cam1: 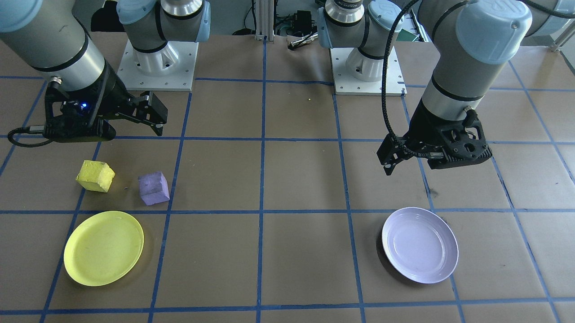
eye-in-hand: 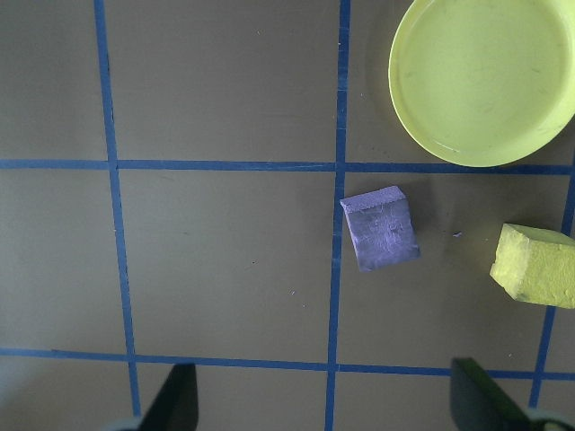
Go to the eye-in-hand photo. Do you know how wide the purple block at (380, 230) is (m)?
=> 0.06 meters
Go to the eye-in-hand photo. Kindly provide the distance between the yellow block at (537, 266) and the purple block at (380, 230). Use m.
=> 0.15 meters
